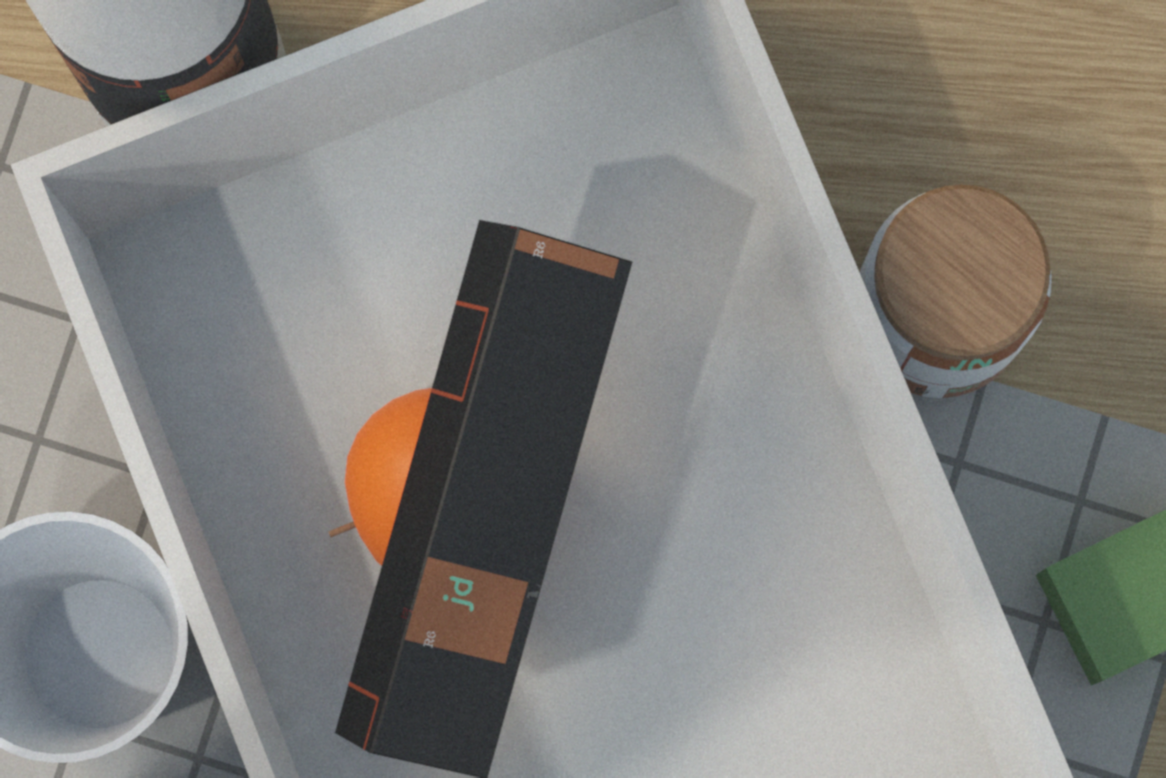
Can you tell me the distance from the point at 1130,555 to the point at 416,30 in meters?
0.327

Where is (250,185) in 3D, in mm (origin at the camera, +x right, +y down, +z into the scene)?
(-128, -78, 1336)

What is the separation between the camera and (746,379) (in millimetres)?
1325

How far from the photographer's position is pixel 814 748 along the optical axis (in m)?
1.305

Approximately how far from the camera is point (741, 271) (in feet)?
4.367

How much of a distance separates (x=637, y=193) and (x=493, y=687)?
0.722 feet

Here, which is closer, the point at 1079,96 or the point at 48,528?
the point at 48,528

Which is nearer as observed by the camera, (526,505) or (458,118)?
(526,505)

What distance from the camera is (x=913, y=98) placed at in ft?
4.410

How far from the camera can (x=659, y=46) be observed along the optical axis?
4.408ft

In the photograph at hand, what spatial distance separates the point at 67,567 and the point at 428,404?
6.25 inches

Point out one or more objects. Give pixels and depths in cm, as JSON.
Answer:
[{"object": "jar", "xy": [957, 287], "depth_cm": 123.4}, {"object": "cup", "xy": [83, 637], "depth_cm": 131.1}]

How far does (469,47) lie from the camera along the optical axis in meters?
1.281

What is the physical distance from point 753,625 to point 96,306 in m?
0.276

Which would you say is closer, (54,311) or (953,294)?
(953,294)

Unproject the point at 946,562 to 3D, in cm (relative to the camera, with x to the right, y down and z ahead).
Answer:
(12.8, 6.1, 122.2)

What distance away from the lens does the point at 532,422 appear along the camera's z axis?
3.980ft

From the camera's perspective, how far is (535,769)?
4.280ft
